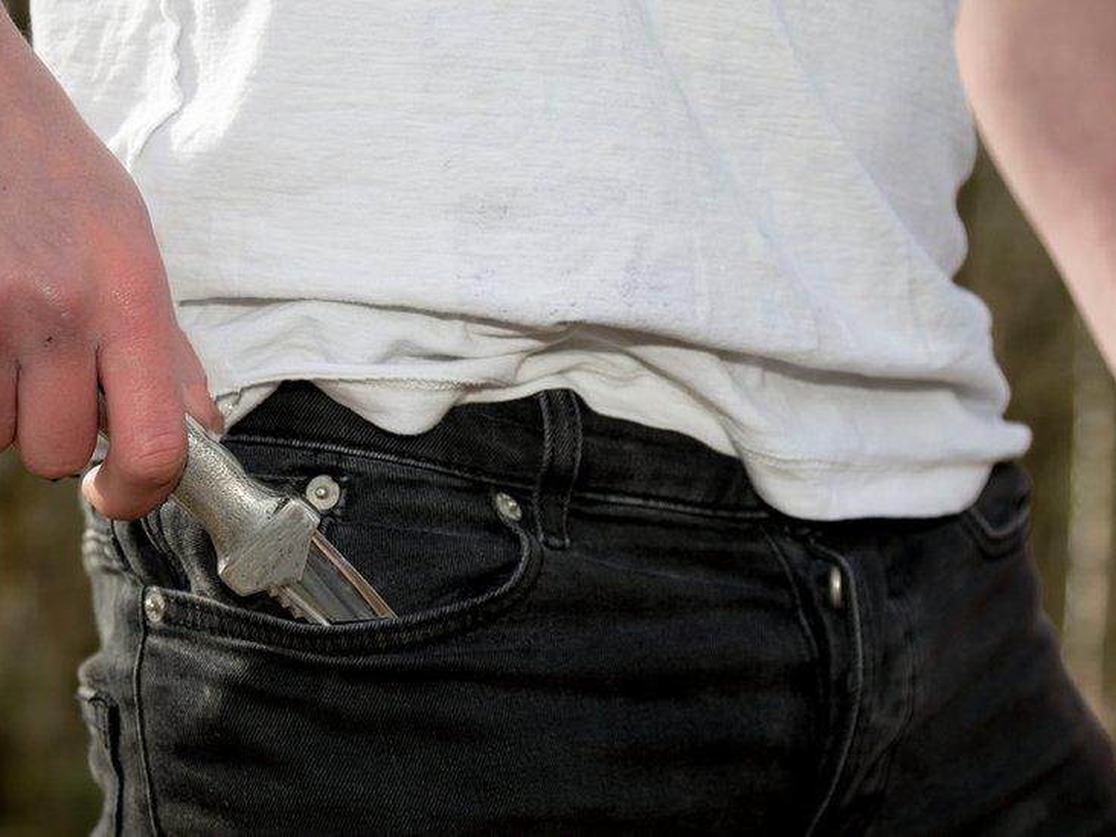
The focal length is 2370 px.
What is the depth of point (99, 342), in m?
0.711
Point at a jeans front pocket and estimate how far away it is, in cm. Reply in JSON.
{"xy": [383, 540], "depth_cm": 80.9}
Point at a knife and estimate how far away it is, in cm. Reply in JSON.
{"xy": [269, 538], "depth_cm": 76.8}
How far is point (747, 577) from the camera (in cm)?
90.0
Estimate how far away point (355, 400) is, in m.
0.812
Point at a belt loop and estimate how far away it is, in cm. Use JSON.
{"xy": [557, 465], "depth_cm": 84.4}
